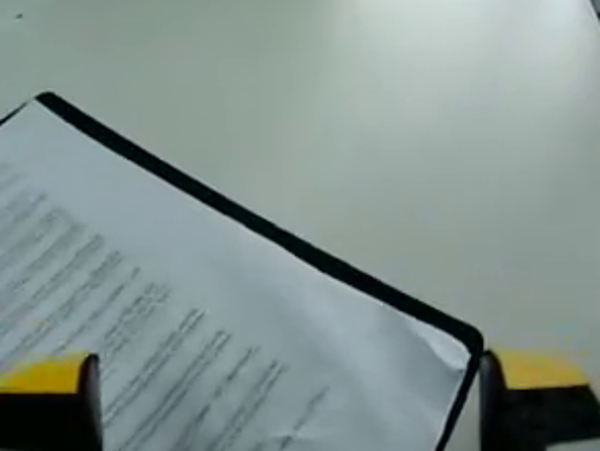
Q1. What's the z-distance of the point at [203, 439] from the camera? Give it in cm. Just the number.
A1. 14.0

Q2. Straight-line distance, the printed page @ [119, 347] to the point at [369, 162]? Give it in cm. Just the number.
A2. 17.1

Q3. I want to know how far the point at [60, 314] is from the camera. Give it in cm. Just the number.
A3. 16.2

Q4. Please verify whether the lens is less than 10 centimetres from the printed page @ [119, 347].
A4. No

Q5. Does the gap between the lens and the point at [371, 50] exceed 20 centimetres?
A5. Yes

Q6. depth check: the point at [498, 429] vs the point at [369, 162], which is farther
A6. point at [369, 162]

